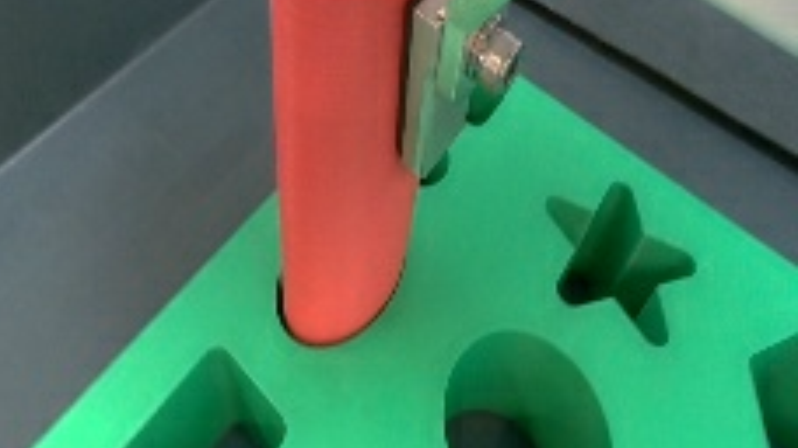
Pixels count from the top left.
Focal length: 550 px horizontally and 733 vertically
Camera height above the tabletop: 212 mm
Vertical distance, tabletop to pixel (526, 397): 21 mm
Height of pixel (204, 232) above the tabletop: 0 mm
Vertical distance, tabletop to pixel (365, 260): 89 mm
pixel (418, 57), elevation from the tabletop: 143 mm
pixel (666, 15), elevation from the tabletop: 19 mm
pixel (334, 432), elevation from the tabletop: 50 mm
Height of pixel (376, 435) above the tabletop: 49 mm
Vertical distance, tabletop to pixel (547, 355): 45 mm
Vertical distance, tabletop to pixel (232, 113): 0 mm
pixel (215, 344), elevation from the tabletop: 49 mm
